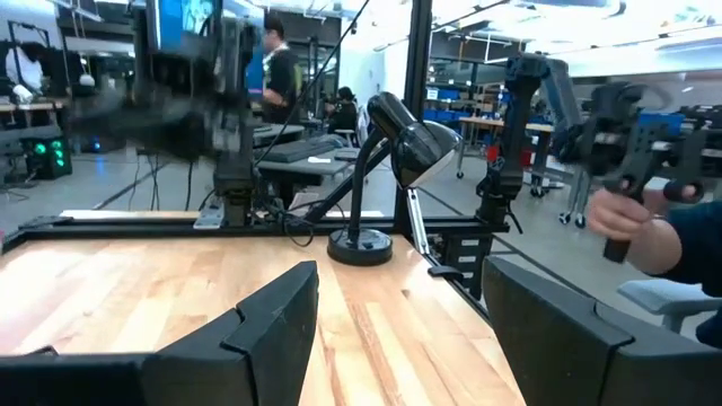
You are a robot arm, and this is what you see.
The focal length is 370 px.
Input: I want to know how far the surface at [275, 308] is from the surface at [42, 274]. I need it in inches.
Output: Somewhere around 26.2 inches.
Input: Estimate the camera's range to the surface at [275, 308]. I need it in inches.
Output: The camera is 2.9 inches from the surface at [275, 308].
Input: The surface at [240, 123] — depth, in inches?
Output: That's 13.9 inches.
Input: From the camera's point of view, which is nearer: the surface at [151, 34] or the surface at [32, 309]?
Output: The surface at [32, 309] is closest.
Input: Need to know how much deeper the surface at [324, 173] is than the surface at [42, 274]. I need it in inches.
Output: My estimate is 24.8 inches.
Input: What is the depth value of the surface at [254, 317], in inches?
Output: Depth: 2.8 inches.
